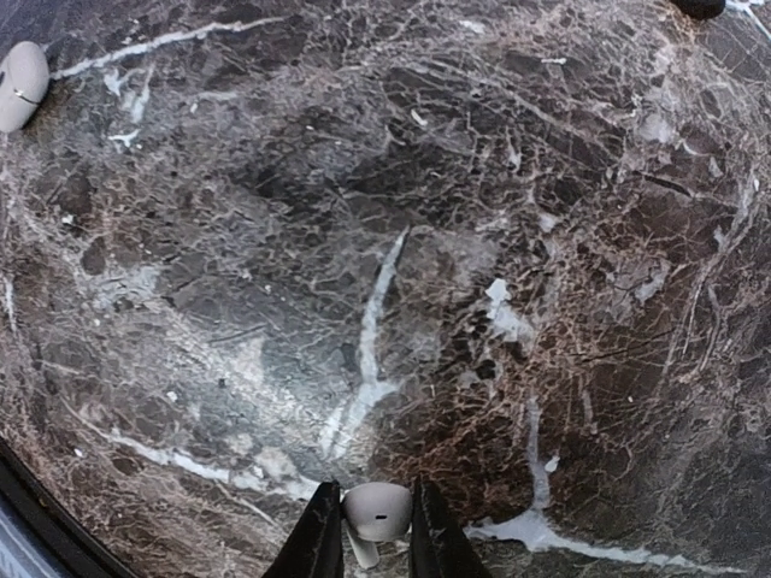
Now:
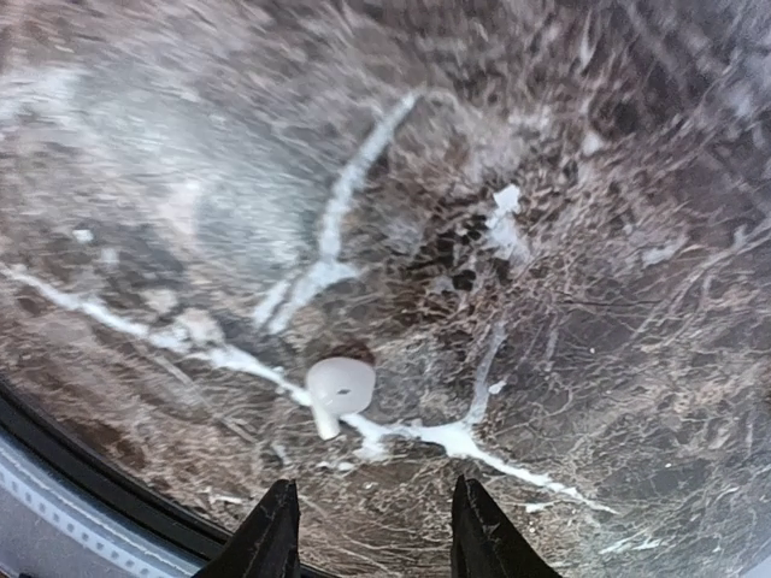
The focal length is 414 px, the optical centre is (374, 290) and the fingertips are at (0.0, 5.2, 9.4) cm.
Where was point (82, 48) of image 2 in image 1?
[159, 250]
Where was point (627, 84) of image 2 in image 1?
[556, 165]
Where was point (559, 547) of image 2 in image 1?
out of view
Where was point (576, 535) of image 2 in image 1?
out of view
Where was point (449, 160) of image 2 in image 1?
[442, 275]
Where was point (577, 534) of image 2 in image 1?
out of view
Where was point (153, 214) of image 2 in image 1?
[227, 370]
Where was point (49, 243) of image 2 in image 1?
[143, 406]
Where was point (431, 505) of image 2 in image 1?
out of view
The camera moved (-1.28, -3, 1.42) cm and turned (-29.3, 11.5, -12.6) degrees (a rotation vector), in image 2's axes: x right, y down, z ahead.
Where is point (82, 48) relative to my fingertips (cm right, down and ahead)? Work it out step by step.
In image 1: (159, 250)
Lens distortion: too large to triangulate
Depth by eye ≈ 7.5 cm
Right of the camera ≈ -7.5 cm
Down from the camera ≈ -6.2 cm
From the fingertips = (right, down, depth) - fingertips = (-7.5, -6.2, 7.5) - (0.0, 5.2, 9.4) = (-7.5, -11.4, -1.9) cm
Would closing now pinch that exact spot? no
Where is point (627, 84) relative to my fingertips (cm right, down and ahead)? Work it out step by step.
In image 1: (556, 165)
Lens distortion: too large to triangulate
Depth by eye ≈ 7.6 cm
Right of the camera ≈ 5.9 cm
Down from the camera ≈ -4.8 cm
From the fingertips = (right, down, depth) - fingertips = (5.9, -4.8, 7.6) - (0.0, 5.2, 9.4) = (5.9, -10.0, -1.8) cm
Would closing now pinch that exact spot? no
